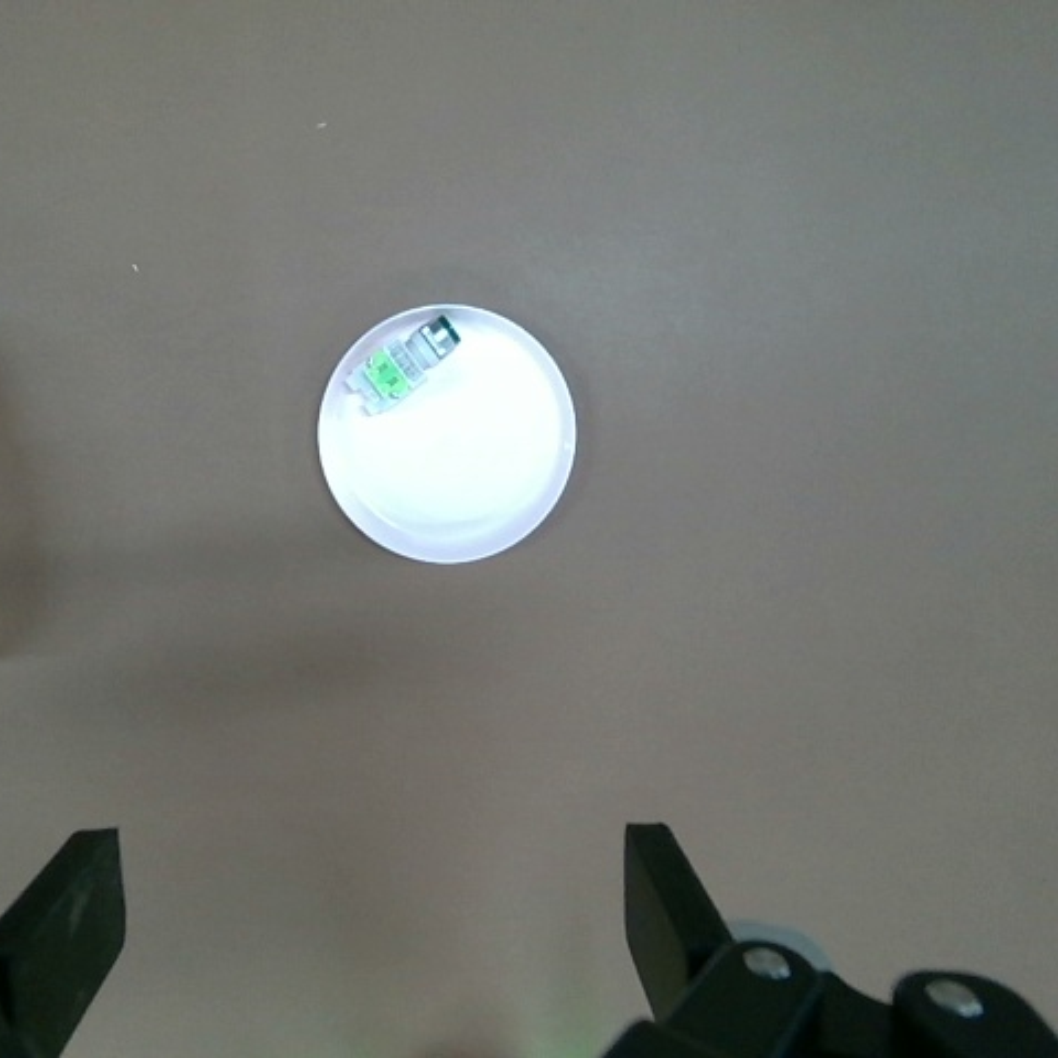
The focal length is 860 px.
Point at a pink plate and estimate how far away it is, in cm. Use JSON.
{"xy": [448, 455], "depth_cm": 63.0}
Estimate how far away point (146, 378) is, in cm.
62.8
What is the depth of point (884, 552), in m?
0.636
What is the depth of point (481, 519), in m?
0.636
